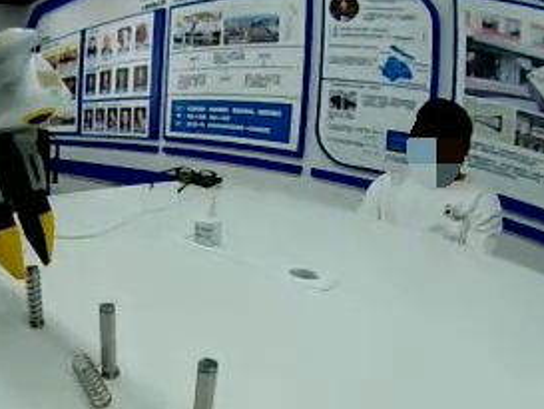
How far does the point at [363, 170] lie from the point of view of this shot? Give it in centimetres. Roughly 229.0 centimetres
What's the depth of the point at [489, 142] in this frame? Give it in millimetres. Roughly 1885 millimetres
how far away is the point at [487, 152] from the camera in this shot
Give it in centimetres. Roughly 190.0 centimetres
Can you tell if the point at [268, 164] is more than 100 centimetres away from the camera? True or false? True
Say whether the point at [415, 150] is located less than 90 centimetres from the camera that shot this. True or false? False
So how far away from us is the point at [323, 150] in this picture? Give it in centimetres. Roughly 240.6 centimetres
